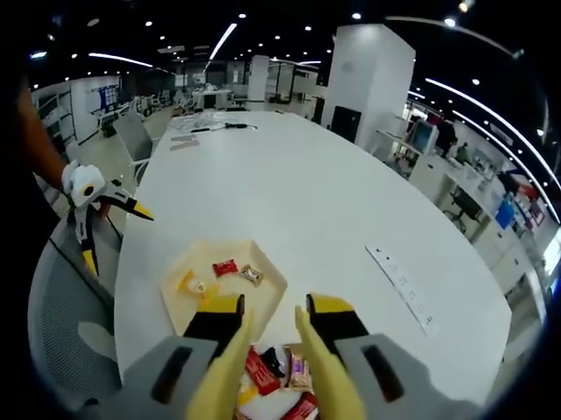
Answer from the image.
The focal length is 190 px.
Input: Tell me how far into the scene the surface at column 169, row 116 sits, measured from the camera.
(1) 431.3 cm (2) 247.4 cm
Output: (1) 431.3 cm
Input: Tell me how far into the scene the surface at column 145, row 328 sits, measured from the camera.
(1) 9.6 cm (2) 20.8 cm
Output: (2) 20.8 cm
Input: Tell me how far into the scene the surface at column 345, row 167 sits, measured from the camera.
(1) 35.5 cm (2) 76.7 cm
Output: (2) 76.7 cm
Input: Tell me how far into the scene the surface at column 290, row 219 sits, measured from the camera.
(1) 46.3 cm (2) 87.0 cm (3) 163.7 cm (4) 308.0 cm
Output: (1) 46.3 cm
